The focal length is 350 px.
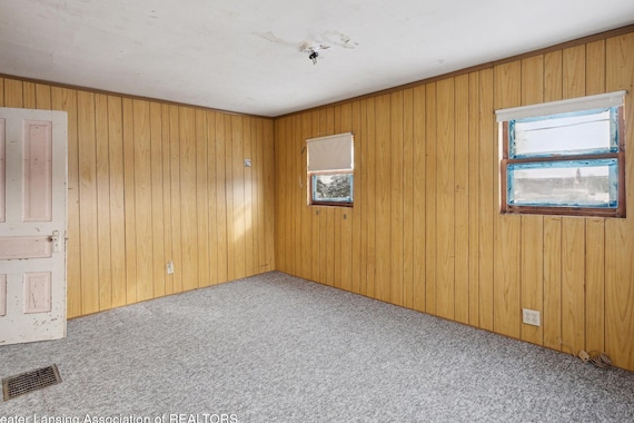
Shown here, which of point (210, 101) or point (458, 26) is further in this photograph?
point (210, 101)

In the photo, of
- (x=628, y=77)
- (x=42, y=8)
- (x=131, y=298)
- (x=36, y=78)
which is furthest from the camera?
(x=131, y=298)

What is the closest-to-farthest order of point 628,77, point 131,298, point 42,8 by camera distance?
1. point 42,8
2. point 628,77
3. point 131,298

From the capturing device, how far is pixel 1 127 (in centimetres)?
290

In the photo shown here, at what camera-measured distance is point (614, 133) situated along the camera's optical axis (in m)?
2.60

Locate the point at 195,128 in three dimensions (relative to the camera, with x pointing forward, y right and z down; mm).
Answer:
(4496, -1590, -1082)

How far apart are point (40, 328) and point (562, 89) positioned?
4.75 meters

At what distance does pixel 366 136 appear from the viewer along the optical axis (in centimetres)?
417

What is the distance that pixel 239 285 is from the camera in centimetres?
479

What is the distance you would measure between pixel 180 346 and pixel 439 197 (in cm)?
277

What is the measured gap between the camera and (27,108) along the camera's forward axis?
3.15m

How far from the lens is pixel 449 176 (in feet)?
11.3

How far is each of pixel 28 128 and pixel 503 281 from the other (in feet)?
14.4

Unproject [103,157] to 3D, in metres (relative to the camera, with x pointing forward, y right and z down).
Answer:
(3.76, -2.34, -0.59)

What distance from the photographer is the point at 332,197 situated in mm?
4752

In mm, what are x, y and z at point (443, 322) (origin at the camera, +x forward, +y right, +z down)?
(3483, 1227, 1075)

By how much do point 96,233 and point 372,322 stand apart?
308 centimetres

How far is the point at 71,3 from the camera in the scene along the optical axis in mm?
1999

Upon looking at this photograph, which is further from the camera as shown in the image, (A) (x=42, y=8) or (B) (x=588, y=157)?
(B) (x=588, y=157)

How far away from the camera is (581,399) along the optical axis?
7.46 feet

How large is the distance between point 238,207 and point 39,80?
2645mm

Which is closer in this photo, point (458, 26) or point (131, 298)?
point (458, 26)

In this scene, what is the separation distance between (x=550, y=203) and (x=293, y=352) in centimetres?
243
